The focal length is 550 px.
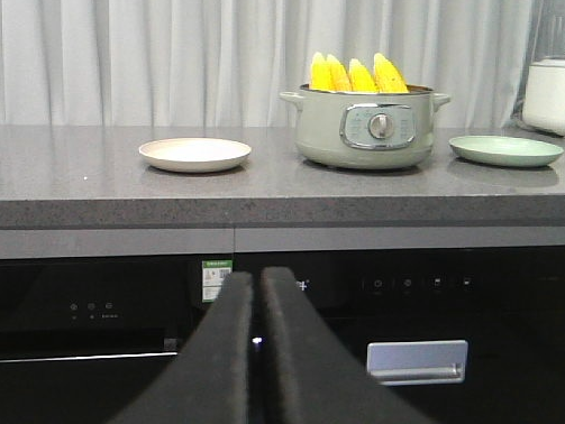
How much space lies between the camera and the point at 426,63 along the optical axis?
54.82 inches

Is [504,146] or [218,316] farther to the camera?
[504,146]

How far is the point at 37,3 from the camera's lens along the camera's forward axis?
123.5 cm

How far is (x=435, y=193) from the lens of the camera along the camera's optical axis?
2.727ft

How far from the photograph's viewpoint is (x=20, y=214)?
745 millimetres

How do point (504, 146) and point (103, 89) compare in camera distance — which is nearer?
point (504, 146)

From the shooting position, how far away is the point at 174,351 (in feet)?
2.736

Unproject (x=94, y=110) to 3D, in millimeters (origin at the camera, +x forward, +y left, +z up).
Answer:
(1323, 454, 246)

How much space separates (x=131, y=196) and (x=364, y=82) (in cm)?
50.3

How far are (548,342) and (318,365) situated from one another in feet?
3.204

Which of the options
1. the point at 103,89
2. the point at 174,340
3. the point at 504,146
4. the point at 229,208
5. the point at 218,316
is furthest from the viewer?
the point at 103,89

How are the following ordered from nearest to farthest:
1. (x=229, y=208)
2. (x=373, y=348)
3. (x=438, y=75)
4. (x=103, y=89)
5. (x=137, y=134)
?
1. (x=229, y=208)
2. (x=373, y=348)
3. (x=137, y=134)
4. (x=103, y=89)
5. (x=438, y=75)

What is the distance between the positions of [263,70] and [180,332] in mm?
744

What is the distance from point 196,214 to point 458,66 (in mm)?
945

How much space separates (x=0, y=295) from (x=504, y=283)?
29.33 inches

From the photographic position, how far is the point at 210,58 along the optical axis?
133.7cm

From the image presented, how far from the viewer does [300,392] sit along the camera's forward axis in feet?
0.250

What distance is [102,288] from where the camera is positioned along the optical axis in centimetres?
80.0

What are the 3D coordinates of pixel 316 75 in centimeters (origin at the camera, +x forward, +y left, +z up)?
(101.0, -6.2, 25.0)

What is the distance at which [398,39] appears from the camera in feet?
4.524

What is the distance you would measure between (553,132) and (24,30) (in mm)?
1261

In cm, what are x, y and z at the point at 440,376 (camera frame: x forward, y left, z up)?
(93.4, -25.1, -26.0)
